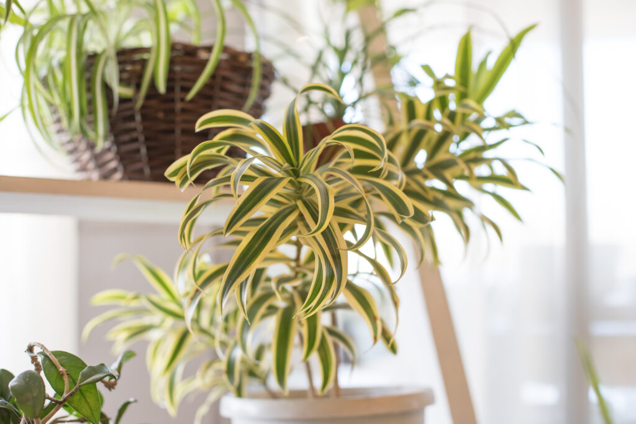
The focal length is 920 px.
**Question:** Am I right that the plant stem at (x=338, y=359) is closer to the camera than the striped leaf at (x=254, y=249), or not?
**Answer:** No

**Question:** How far back from the lens is the curved leaf at (x=283, y=345)? Measure in cm.
**Answer:** It's about 93.4 centimetres away.

**Question:** Are the camera and the pot rim separated by more than 45 centimetres?
**Answer:** Yes

**Question:** Give the depth of the wicker basket relative to the camera. Measure in cm.
**Answer:** Approximately 102.0 centimetres.

**Question:** Work out whether the spot at (x=39, y=282) or the spot at (x=7, y=204) is the more distant one.
**Answer:** The spot at (x=39, y=282) is deeper.

